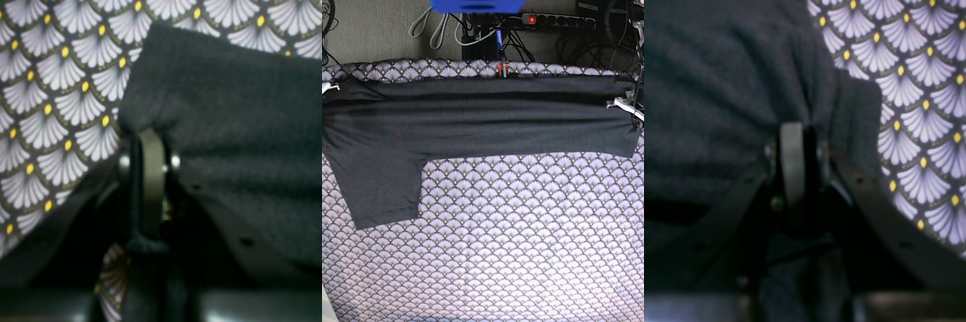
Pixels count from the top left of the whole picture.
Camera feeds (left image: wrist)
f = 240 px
| the T-shirt located at [278, 147] / the point at [300, 104] distance | 2.6 centimetres |
| closer to viewer the point at [241, 305] vs the T-shirt located at [278, 147] | the point at [241, 305] |
| the point at [319, 224] distance from lens | 12.5 centimetres |
| direct distance the point at [233, 160]–the point at [319, 224] | 5.2 centimetres |
| the point at [300, 104] depth from viewpoint | 13.3 centimetres |
| estimated depth of the point at [233, 160] | 13.1 centimetres |
